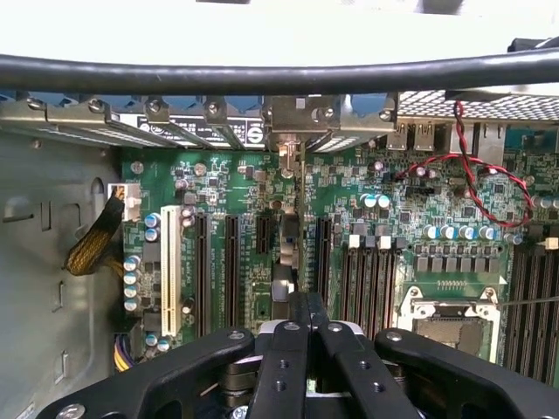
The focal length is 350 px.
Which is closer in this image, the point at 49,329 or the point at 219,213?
the point at 49,329

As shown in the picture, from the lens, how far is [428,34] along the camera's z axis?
0.079m

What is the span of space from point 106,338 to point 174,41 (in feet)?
0.706

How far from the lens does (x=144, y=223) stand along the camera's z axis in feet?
0.760

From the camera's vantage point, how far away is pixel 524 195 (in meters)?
0.239

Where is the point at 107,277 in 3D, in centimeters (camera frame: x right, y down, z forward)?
(-11.3, 4.2, 22.6)

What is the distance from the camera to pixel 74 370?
19.2 centimetres

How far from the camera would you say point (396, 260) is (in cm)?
23.8

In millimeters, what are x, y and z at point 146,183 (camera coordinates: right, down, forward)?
(-89, -20, 230)

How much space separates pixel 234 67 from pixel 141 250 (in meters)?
0.185

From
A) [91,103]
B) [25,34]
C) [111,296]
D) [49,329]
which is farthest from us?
[111,296]

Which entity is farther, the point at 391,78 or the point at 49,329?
the point at 49,329

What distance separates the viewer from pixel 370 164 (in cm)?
23.1

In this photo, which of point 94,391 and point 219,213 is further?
point 219,213

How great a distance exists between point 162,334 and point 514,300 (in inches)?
9.83

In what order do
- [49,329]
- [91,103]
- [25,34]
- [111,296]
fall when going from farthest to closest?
[111,296]
[49,329]
[91,103]
[25,34]

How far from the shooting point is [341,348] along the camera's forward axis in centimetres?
9.7

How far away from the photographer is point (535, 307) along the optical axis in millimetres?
247

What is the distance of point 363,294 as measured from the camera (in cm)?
24.0

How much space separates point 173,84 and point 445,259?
8.66 inches

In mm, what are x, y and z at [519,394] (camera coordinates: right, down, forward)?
(53, 40, 75)

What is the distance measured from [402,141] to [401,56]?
14.7cm

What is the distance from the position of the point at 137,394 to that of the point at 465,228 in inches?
8.91
